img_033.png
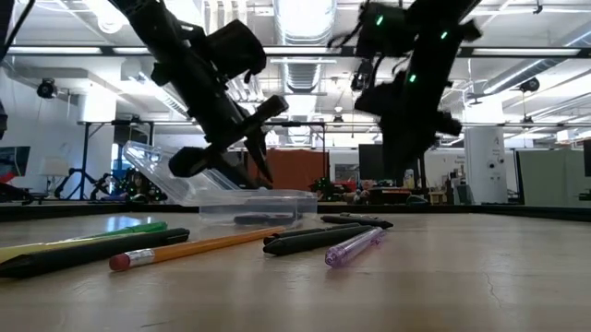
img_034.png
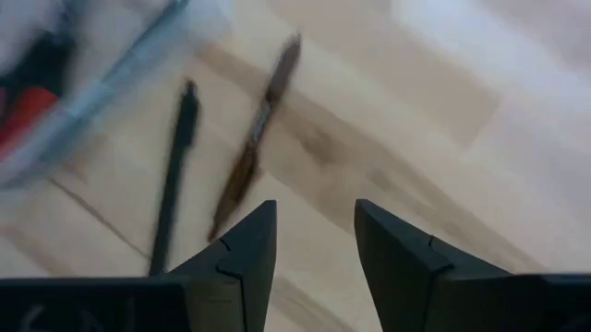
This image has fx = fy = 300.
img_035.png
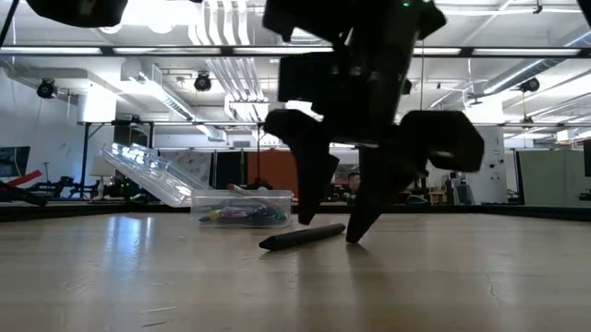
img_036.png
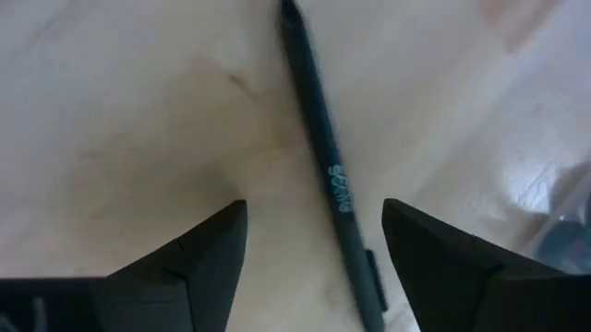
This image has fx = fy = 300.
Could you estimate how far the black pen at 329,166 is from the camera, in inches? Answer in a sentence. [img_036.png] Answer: Along the camera's viewing axis, the black pen at 329,166 is 4.6 inches out.
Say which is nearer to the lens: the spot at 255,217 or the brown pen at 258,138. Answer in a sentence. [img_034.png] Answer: Between the brown pen at 258,138 and the spot at 255,217, the nearer to the camera turns out to be the spot at 255,217.
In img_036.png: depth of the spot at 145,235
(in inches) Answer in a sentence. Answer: The spot at 145,235 appears at a camera distance of 4.4 inches.
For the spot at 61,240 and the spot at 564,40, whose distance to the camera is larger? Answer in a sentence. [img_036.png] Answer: Between the spot at 61,240 and the spot at 564,40, the object deeper in the scene is the spot at 564,40.
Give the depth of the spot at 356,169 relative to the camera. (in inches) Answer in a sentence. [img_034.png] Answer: The spot at 356,169 lies at roughly 7.6 inches from the camera.
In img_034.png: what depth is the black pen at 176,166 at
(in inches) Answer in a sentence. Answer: Measured from the camera, the black pen at 176,166 is 7.5 inches away.
